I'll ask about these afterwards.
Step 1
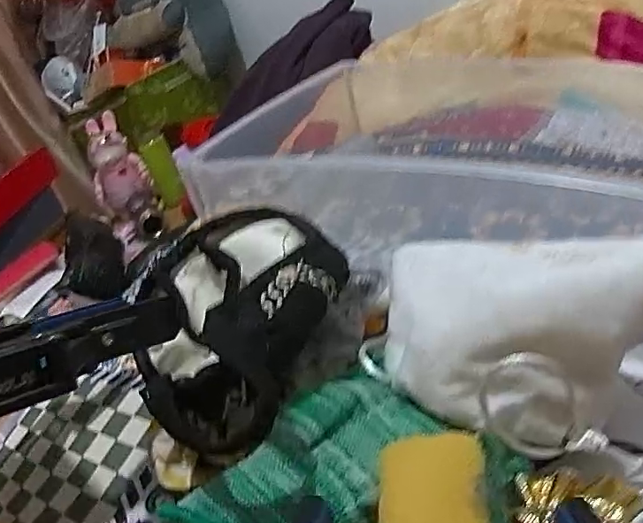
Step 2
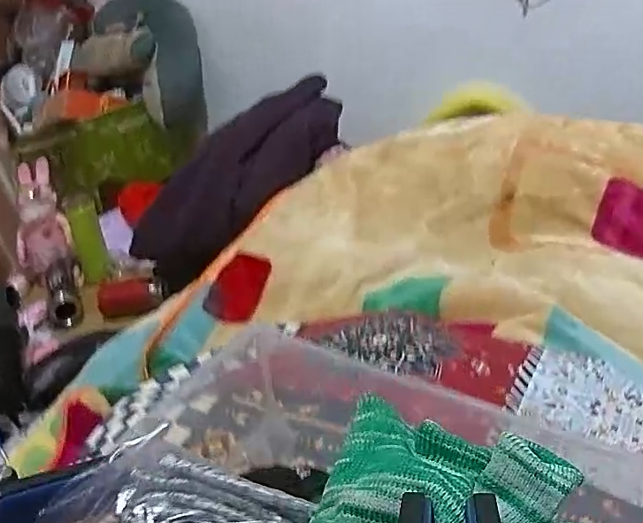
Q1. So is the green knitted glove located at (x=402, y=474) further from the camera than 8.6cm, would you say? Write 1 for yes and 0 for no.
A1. 1

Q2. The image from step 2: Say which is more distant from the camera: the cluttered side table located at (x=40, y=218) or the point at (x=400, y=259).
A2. the cluttered side table located at (x=40, y=218)

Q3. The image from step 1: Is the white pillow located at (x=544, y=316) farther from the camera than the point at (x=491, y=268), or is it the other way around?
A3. the point at (x=491, y=268)

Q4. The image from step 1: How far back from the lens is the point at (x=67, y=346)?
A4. ~16.6cm

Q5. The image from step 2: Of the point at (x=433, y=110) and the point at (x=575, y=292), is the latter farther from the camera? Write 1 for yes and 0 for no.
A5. 0

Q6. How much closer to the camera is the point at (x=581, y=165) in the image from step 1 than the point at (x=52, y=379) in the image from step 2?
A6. 35.6cm

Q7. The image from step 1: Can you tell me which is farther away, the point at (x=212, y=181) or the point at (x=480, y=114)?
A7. the point at (x=480, y=114)

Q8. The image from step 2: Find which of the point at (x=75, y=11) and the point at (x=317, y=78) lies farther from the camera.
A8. the point at (x=75, y=11)

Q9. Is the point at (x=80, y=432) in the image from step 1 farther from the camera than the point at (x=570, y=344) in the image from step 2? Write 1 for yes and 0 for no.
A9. 0

